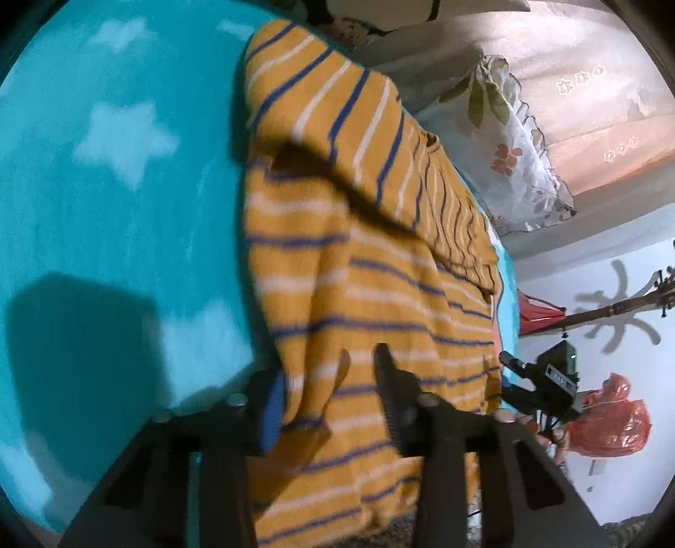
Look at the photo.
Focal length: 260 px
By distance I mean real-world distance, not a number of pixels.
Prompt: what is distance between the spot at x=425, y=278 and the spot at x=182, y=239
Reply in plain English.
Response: The spot at x=182, y=239 lies at a distance from the spot at x=425, y=278 of about 181 millimetres.

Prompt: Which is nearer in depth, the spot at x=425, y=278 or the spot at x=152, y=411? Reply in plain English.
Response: Depth-wise, of the spot at x=425, y=278 and the spot at x=152, y=411, the nearer is the spot at x=152, y=411.

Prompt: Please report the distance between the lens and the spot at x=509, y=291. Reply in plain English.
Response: The distance between the lens and the spot at x=509, y=291 is 562 millimetres.

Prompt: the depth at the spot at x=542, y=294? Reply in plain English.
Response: The camera sees the spot at x=542, y=294 at a depth of 973 millimetres.

